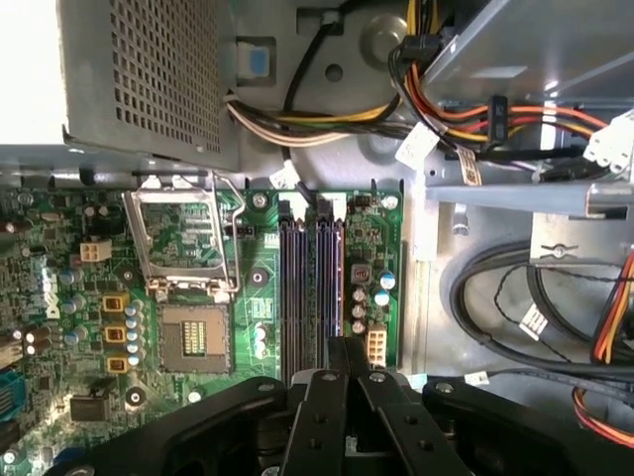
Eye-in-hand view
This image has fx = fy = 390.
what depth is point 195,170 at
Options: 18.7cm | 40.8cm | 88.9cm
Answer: 18.7cm
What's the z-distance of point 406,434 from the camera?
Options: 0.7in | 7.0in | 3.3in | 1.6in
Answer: 3.3in
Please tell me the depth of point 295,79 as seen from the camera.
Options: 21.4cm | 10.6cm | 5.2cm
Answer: 21.4cm
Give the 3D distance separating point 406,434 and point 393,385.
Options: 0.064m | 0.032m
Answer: 0.032m
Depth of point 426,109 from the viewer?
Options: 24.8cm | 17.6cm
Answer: 17.6cm
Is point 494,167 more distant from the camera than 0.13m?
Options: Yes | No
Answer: Yes
